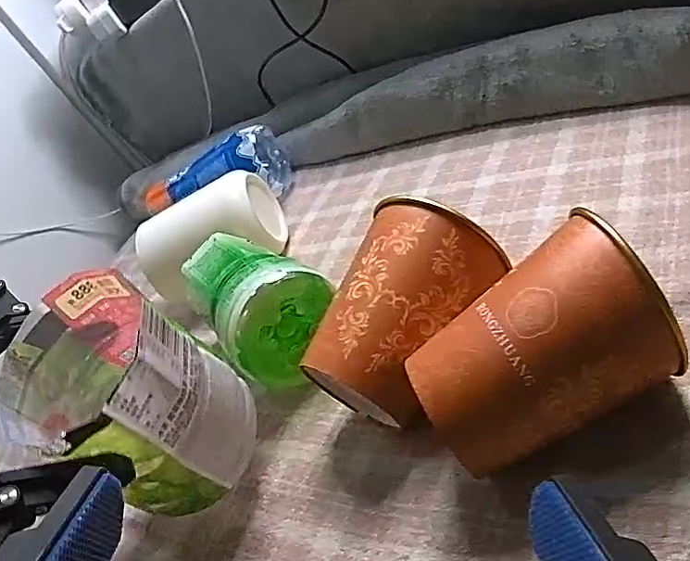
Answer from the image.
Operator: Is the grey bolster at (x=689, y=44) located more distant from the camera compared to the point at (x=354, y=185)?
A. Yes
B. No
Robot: B. No
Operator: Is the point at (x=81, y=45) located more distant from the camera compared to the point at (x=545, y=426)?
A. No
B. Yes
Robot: B. Yes
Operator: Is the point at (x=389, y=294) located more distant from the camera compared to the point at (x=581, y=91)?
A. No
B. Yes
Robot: A. No
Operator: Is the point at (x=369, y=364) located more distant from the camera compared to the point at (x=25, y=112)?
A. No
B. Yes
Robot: A. No
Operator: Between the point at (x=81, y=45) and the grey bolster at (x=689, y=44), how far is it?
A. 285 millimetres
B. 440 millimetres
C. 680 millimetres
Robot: C. 680 millimetres
